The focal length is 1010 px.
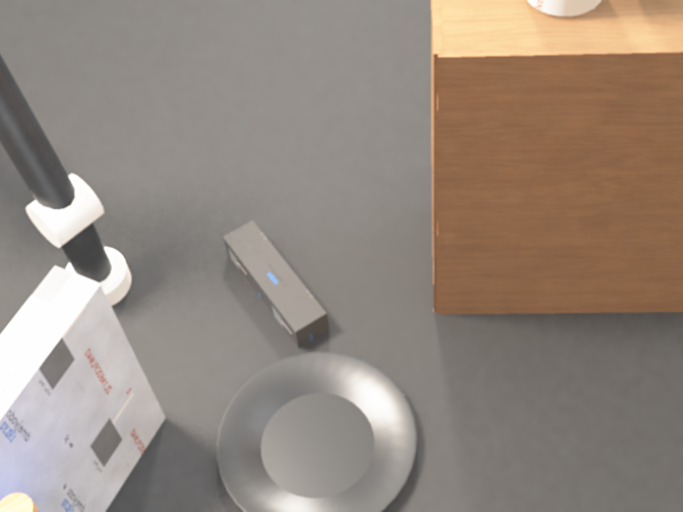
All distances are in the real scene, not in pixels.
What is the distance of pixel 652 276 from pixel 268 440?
48.4 cm

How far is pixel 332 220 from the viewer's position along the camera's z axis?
1.352 m

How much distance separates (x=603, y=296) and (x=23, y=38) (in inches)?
38.54

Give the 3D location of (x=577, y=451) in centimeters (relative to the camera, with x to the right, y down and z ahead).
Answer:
(26.7, 22.1, 113.8)

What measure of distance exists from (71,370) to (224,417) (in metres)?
0.249

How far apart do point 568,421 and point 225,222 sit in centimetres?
52.0

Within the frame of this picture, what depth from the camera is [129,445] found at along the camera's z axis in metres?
1.141

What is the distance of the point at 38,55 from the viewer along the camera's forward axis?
1577mm

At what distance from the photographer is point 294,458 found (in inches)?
45.53

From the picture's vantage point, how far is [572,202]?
3.490 feet

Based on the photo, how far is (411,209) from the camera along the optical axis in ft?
4.440

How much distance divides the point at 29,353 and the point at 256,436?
0.327 metres

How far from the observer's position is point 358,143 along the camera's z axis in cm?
142.7

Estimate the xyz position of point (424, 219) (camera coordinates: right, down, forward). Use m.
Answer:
(0.110, -0.048, 1.342)

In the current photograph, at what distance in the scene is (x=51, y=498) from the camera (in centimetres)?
102.3

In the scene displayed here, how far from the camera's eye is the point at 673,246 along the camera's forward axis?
3.678ft

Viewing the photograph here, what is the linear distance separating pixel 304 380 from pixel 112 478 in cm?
24.3

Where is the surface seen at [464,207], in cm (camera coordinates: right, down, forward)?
(13.2, -5.2, 107.8)
